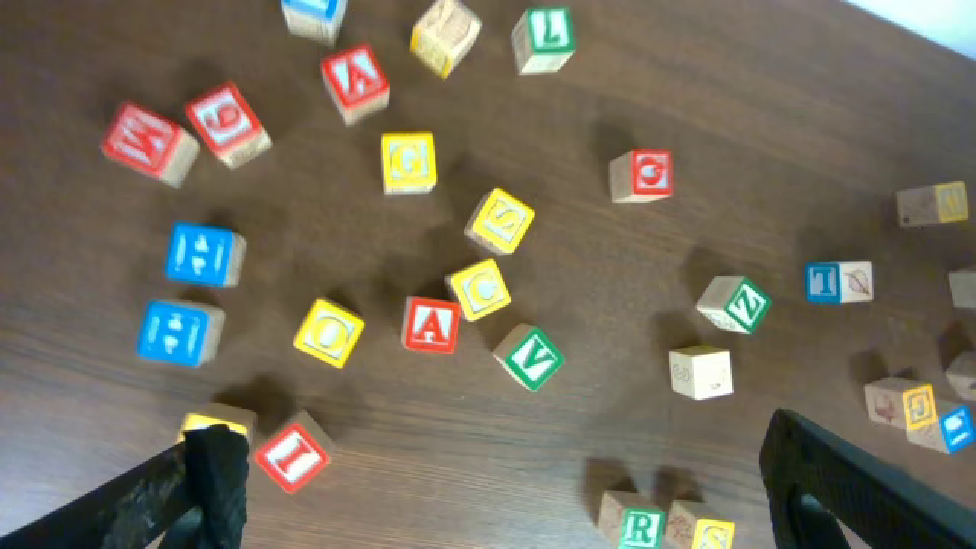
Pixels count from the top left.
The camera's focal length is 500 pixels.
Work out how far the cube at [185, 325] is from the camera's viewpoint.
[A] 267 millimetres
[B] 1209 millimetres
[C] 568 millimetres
[A] 267 millimetres
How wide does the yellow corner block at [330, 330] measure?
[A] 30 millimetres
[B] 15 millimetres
[A] 30 millimetres
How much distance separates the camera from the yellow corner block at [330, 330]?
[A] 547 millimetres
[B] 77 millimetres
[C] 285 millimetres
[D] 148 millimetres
[C] 285 millimetres
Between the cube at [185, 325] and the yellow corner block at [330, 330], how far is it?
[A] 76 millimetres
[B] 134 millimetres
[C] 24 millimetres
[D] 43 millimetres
[A] 76 millimetres
